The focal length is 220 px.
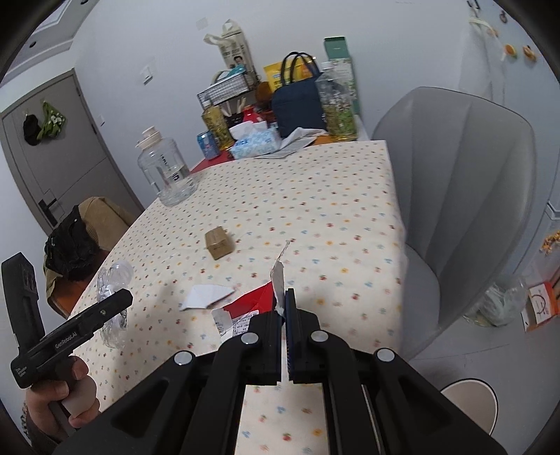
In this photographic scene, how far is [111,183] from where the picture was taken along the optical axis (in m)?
1.40

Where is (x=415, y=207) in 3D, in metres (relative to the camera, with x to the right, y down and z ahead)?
(0.376, -0.091, 0.506)

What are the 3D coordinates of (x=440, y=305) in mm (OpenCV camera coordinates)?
(399, 161, 407)

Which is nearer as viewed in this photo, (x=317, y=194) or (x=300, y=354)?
(x=300, y=354)

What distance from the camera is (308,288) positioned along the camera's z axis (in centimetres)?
23.7

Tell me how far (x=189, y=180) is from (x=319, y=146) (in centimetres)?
36.2

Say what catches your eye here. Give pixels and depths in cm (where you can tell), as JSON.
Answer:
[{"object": "small brown cardboard box", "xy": [218, 242], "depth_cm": 30.3}, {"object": "grey chair", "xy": [465, 196]}, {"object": "torn red-and-white wrapper", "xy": [255, 303]}]

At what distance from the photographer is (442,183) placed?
0.40 metres

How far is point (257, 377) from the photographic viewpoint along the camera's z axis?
0.07 meters

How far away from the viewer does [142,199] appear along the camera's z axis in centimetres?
163.8

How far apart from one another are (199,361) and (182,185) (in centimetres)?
55.1

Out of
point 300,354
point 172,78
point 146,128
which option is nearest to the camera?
point 300,354

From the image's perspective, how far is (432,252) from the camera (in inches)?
19.23

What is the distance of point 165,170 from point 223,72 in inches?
25.02

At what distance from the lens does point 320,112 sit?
55.2 centimetres

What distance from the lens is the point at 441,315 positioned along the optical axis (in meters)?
0.38

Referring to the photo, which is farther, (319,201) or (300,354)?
(319,201)

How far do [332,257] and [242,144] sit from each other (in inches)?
18.99
